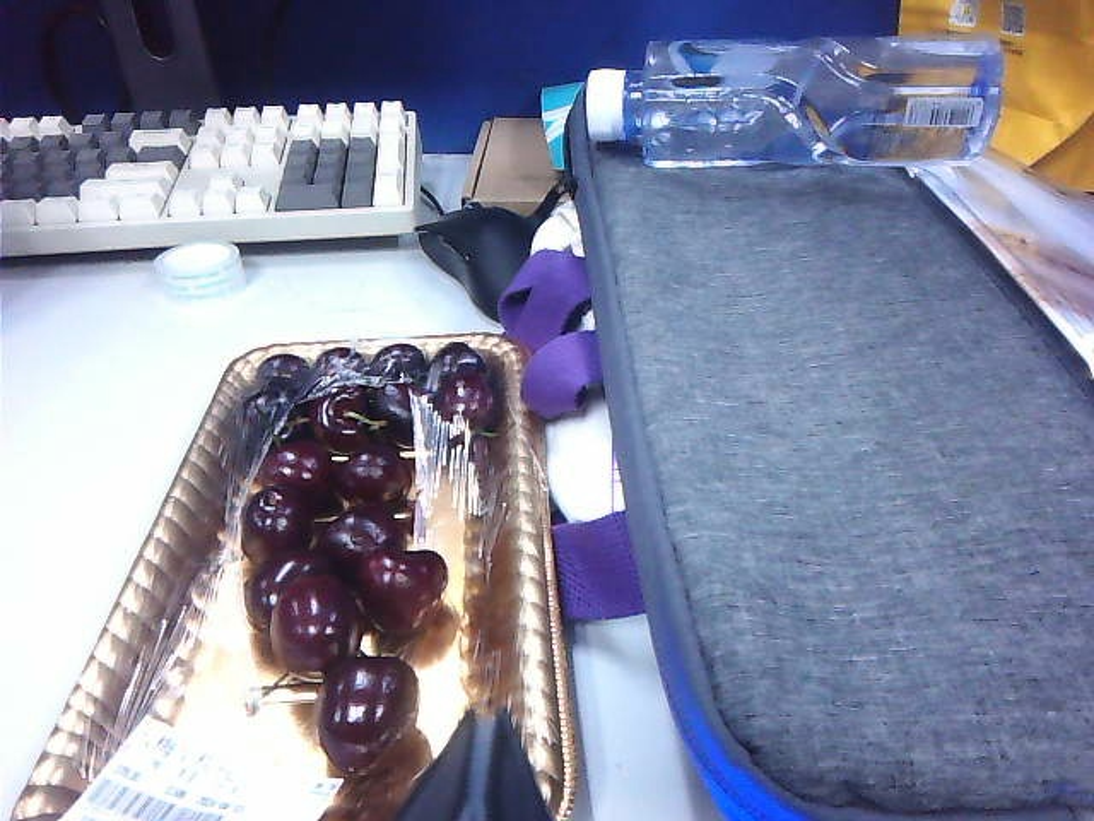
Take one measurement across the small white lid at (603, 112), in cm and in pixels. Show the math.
True size ≈ 3.6 cm
Edge pixels: (603, 141), (605, 69)
Size in the image = √((605 - 603)² + (141 - 69)²) = 72 px
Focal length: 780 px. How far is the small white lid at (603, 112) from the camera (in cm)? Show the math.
Distance from the camera = focal length · true size / size in the image = 780 · 3.6 / 72 = 39.0 cm
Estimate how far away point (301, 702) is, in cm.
23.1
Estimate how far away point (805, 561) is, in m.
0.19
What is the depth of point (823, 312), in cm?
28.0
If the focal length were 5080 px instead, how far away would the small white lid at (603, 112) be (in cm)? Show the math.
Distance from the camera = focal length · true size / size in the image = 5080 · 3.6 / 72 = 254.0 cm
